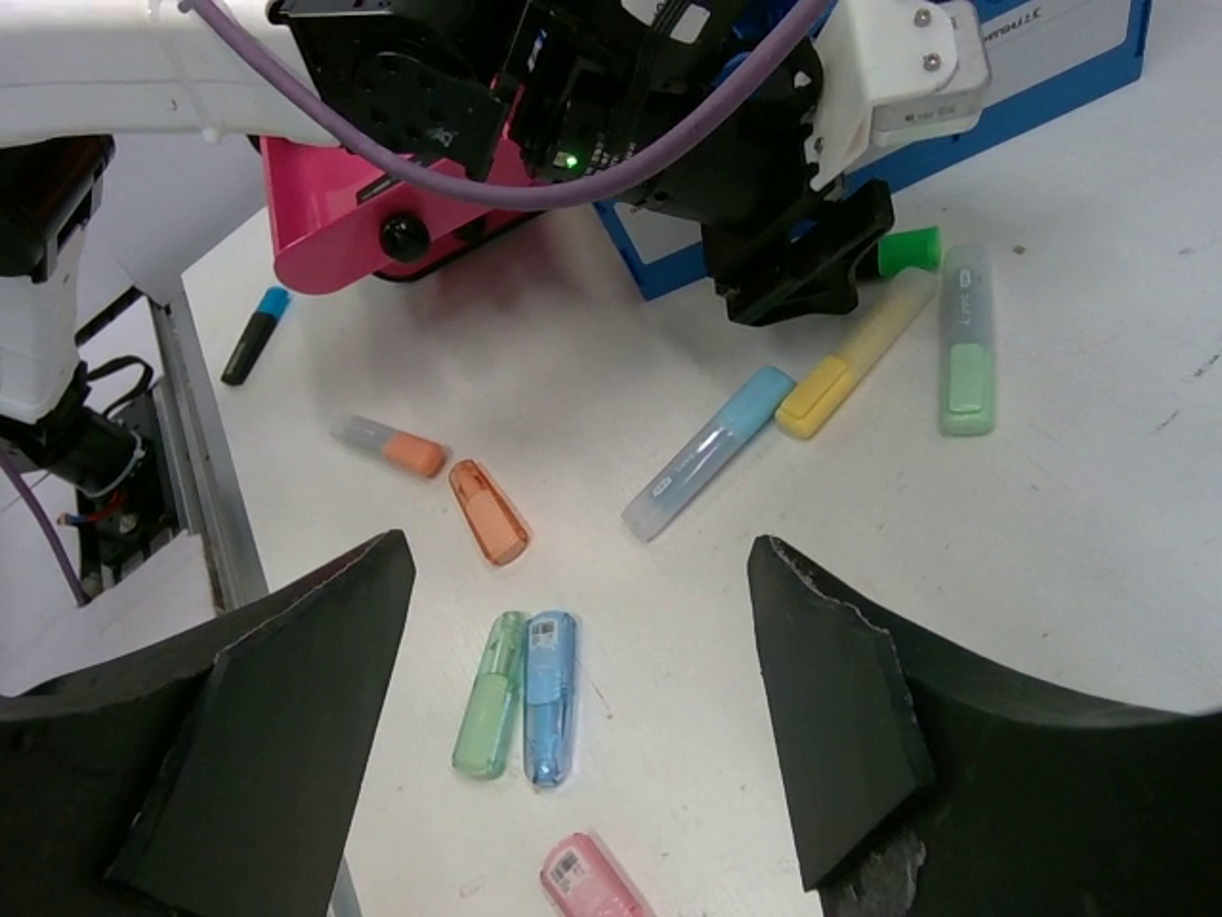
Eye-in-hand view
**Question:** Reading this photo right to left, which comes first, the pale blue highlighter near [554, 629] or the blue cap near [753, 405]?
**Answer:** the blue cap

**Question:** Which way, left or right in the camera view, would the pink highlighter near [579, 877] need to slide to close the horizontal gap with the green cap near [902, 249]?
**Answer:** right

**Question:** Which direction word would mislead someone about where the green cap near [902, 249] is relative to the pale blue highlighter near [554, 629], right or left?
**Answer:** left

